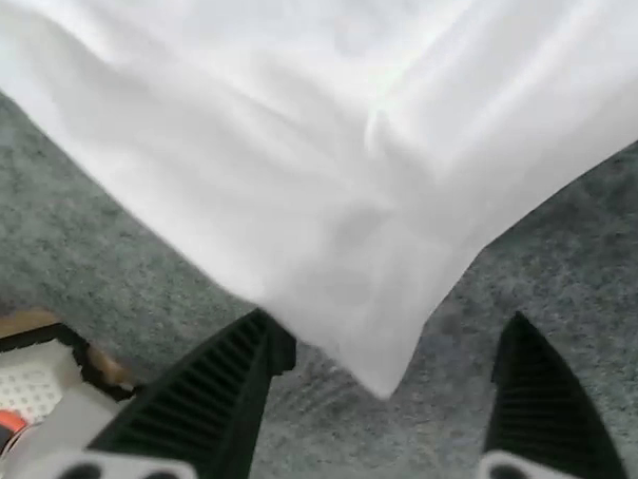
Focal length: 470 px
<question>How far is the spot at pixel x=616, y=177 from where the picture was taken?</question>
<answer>5.2 inches</answer>
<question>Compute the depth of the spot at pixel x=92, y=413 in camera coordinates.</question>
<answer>8.5 inches</answer>
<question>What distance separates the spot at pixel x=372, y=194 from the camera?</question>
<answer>5.5 inches</answer>
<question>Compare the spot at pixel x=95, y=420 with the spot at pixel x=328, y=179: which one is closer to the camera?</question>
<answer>The spot at pixel x=328, y=179</answer>
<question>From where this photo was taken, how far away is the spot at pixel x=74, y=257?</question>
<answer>7.8 inches</answer>
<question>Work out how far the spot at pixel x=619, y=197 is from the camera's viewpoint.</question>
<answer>5.3 inches</answer>
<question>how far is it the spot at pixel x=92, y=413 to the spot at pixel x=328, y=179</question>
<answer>6.3 inches</answer>
